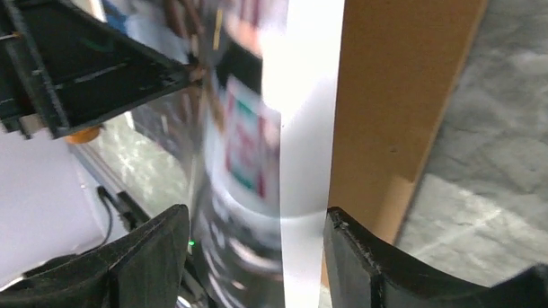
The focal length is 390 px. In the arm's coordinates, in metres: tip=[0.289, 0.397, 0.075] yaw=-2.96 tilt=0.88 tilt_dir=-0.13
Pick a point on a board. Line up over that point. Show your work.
Board: at (404, 84)
Spot straight below the gripper: (256, 212)
Gap right in the image ≈ 0.019 m
Gap up in the image ≈ 0.042 m
Image right, in the arm's axes = (cos(yaw), sin(yaw)) = (cos(-2.96), sin(-2.96)) = (-0.984, -0.181)
Image up, in the arm's axes = (-sin(yaw), cos(yaw)) = (0.181, -0.984)
Move = gap right × image right + gap up × image up = 0.019 × (-0.984, -0.181) + 0.042 × (0.181, -0.984) = (-0.011, -0.045) m
New position = tip + move = (0.289, 0.397) + (-0.011, -0.045) = (0.278, 0.352) m
Length of the move = √((-0.011)² + (-0.045)²) = 0.046 m
Already lined up (within 0.02 m)? 0.046 ≥ 0.02, so no
